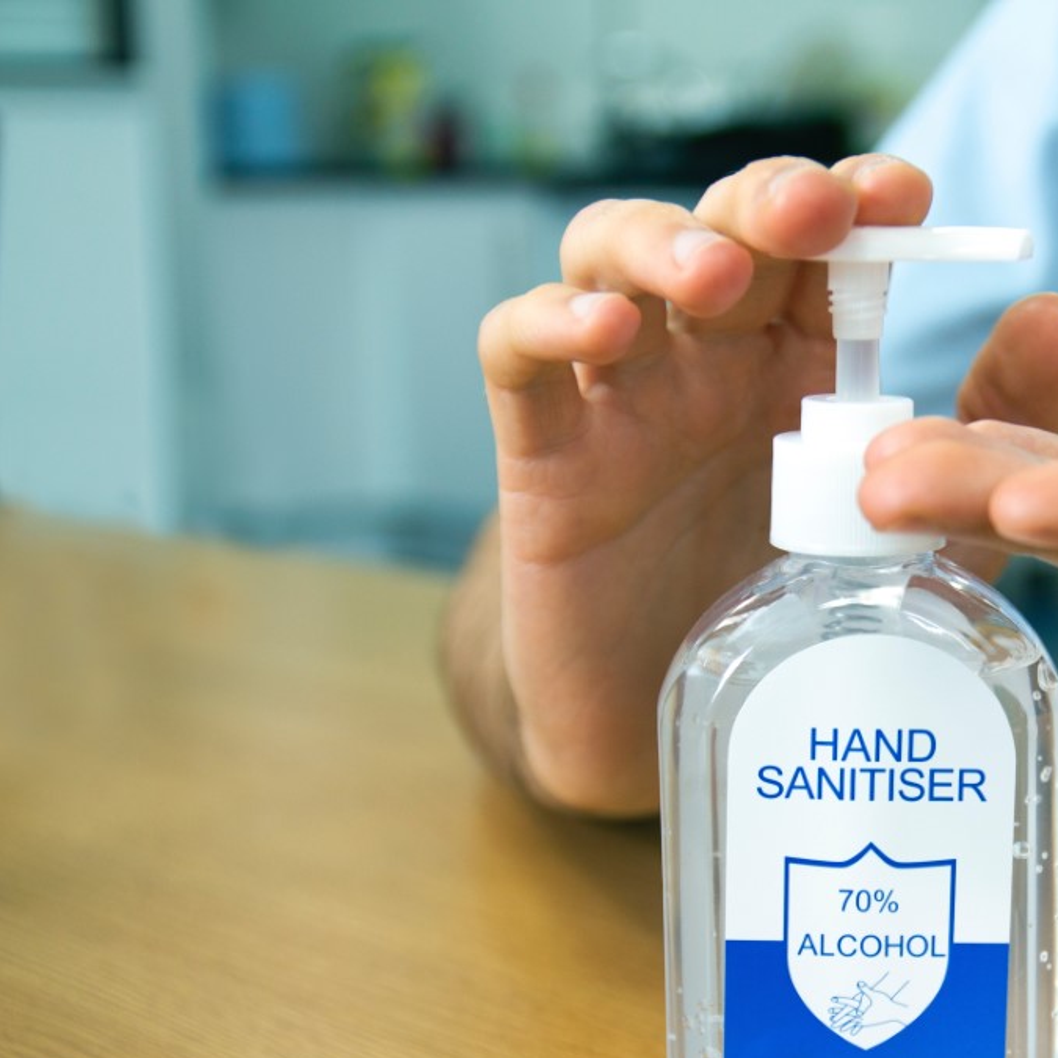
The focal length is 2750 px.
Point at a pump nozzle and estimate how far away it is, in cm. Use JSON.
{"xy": [856, 392], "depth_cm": 47.9}
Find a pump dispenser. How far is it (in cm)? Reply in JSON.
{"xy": [862, 829], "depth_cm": 47.0}
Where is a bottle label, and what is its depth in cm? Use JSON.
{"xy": [865, 922], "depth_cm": 47.3}
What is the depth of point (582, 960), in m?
0.59
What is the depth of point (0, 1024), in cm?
55.3
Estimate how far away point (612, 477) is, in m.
0.56
